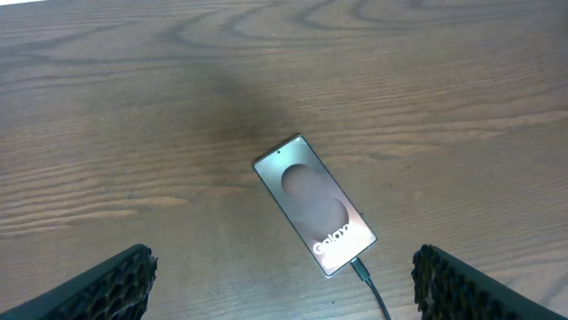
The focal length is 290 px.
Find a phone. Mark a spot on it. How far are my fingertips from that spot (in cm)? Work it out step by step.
Where the fingertips would meet: pixel (283, 262), depth ≈ 9.5 cm
Phone: pixel (324, 217), depth ≈ 34.8 cm
Ahead = object depth - fingertip depth = 34.8 - 9.5 = 25.3 cm
Right of the fingertips ≈ 4.7 cm
Down from the fingertips ≈ 3.5 cm
Distance = √(ahead² + right² + down²) = √(25.3² + 4.7² + 3.5²) = 26.0 cm
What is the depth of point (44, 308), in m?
0.06
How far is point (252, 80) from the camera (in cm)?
41.1
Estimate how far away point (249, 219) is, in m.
0.35
